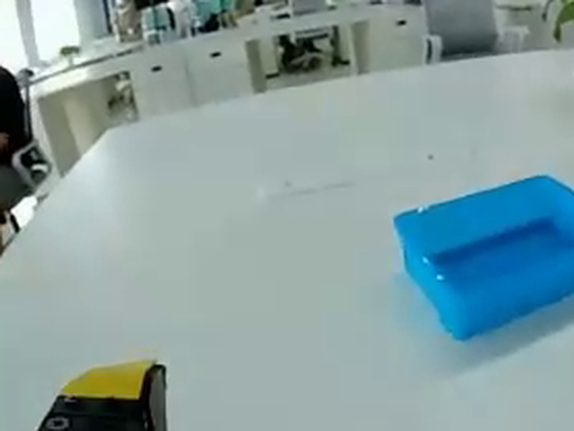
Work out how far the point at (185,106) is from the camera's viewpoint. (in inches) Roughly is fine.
102 inches.
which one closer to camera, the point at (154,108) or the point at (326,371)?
The point at (326,371).
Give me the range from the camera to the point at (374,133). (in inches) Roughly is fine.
28 inches.
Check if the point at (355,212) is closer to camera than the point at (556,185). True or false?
False.
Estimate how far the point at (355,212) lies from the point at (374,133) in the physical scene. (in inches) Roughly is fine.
10 inches.
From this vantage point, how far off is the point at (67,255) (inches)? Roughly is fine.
22 inches.
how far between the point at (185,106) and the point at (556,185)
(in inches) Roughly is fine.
97 inches.
